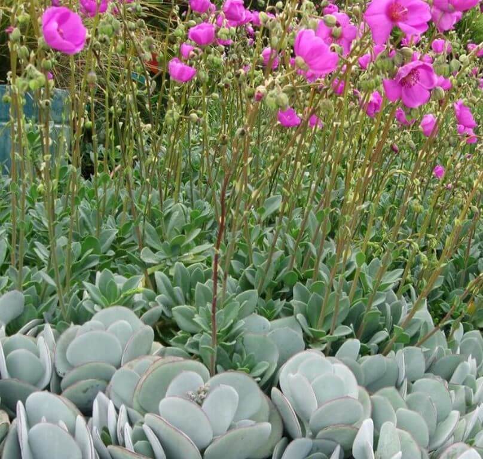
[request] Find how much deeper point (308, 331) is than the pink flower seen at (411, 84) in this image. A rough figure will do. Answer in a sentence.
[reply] Point (308, 331) is farther by 20 centimetres.
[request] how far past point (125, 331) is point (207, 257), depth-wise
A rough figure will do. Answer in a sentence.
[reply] That's about 27 centimetres.
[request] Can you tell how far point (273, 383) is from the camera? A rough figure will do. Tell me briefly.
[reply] Estimated at 108 centimetres.
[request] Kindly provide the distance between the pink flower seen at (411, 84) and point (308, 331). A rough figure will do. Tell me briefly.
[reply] Straight line: 36 centimetres.
